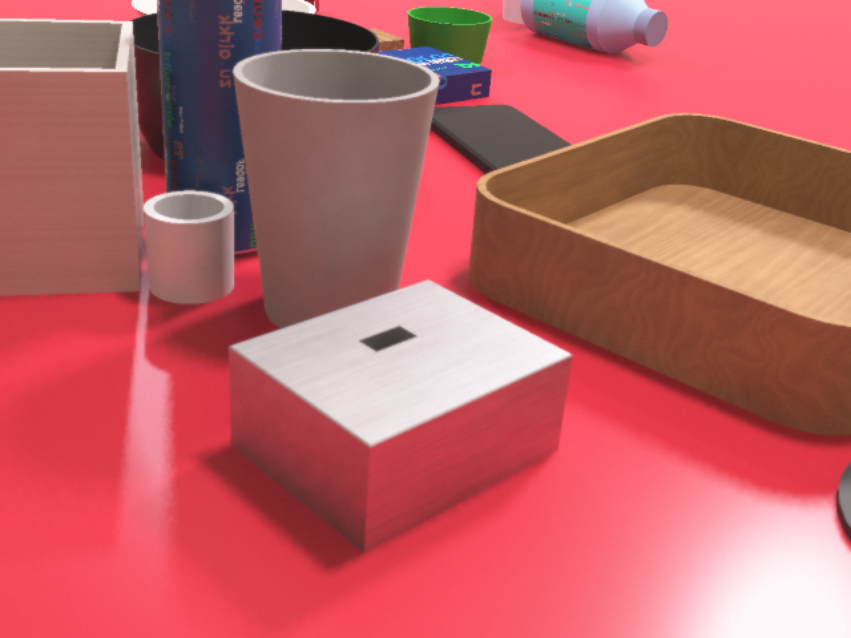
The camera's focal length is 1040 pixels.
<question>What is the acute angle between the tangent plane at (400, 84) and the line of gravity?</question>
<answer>7°</answer>
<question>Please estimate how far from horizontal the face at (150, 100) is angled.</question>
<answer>83°</answer>
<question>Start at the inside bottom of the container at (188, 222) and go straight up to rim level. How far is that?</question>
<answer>0.031 m</answer>
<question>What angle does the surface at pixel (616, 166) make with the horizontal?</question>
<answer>90°</answer>
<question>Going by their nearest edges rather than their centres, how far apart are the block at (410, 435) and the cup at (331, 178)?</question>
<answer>0.028 m</answer>
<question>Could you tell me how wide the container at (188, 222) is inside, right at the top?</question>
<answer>0.029 m</answer>
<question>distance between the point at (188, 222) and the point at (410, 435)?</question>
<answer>0.170 m</answer>
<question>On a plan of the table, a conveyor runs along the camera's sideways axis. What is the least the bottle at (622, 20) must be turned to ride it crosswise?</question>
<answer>43°</answer>
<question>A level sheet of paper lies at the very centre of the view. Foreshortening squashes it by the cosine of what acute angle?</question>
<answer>63°</answer>
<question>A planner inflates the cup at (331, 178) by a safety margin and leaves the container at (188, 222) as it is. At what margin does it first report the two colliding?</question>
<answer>0.013 m</answer>
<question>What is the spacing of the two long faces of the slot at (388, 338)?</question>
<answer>0.009 m</answer>
